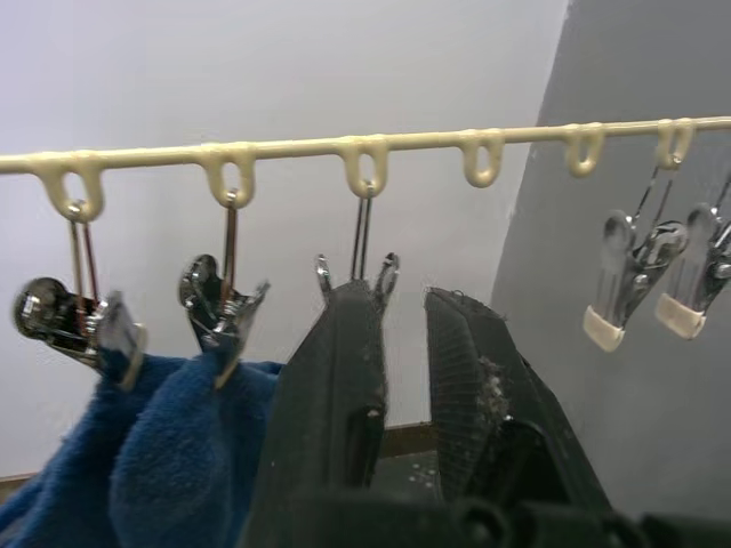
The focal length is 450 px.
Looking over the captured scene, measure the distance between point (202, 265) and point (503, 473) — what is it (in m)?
0.12

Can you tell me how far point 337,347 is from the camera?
73mm

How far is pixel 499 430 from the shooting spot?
0.210 feet

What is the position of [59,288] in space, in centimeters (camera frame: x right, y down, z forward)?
(-10.5, 0.4, 15.3)

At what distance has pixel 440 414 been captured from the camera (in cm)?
7.8

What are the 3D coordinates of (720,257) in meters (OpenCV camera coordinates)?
(0.171, -0.010, 0.213)

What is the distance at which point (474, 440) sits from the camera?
67 mm

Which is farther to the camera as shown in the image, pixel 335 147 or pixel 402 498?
pixel 335 147

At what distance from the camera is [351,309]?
0.08 m

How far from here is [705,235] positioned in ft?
0.70

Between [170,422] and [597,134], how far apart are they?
0.582 feet

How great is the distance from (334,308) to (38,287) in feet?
0.41

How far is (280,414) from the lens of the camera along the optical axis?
68 millimetres

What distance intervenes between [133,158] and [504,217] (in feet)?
2.97

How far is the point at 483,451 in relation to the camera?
2.55 inches

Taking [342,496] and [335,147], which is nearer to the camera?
[342,496]

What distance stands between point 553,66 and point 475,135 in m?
0.82

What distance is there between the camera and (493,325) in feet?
0.27

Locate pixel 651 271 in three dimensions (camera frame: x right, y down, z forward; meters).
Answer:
(0.137, -0.003, 0.211)

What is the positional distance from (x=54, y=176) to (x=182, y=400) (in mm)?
88
